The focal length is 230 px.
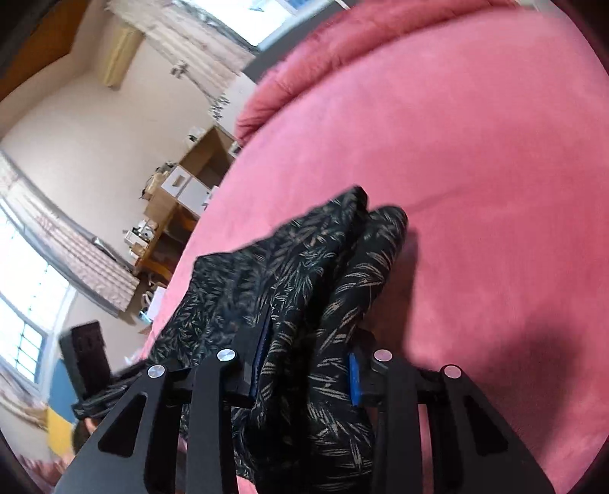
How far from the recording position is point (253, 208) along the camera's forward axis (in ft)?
1.25

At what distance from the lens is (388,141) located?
0.730 feet

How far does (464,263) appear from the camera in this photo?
0.11 m

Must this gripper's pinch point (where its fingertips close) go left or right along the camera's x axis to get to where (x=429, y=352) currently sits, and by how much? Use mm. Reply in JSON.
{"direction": "right", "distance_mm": 63}

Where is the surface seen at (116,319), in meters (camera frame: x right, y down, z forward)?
(-1.398, 0.479, 1.283)

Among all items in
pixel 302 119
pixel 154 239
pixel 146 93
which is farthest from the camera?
pixel 146 93

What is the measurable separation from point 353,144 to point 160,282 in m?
1.59

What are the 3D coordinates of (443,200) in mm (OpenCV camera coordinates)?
(97, -38, 141)

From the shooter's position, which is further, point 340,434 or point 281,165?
point 281,165

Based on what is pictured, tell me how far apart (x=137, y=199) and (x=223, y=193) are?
5.316 ft

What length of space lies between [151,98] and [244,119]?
166.9cm

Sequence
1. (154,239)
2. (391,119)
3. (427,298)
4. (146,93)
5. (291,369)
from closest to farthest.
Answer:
1. (291,369)
2. (427,298)
3. (391,119)
4. (154,239)
5. (146,93)

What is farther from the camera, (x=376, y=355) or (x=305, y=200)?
(x=305, y=200)

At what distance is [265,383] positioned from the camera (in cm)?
8.7

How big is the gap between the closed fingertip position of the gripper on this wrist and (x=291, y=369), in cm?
3.7

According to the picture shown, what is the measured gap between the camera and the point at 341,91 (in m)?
0.47

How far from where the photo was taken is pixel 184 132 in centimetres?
200.9

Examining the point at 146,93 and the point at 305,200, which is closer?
the point at 305,200

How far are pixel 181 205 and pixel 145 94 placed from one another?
1.51 metres

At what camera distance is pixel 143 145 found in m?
1.75

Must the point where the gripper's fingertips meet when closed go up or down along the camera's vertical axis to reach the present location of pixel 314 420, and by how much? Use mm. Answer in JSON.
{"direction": "down", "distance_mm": 34}

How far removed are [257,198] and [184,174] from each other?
1.61 metres

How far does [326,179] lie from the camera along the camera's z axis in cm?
26.7

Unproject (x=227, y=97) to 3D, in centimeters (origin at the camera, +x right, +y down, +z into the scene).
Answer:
(-66.9, -135.9, 162.6)

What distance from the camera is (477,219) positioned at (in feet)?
0.38

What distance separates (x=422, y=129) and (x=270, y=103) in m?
1.02

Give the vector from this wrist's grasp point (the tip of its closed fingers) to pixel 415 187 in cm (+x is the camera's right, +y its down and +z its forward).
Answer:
(8.6, -8.9, 3.6)
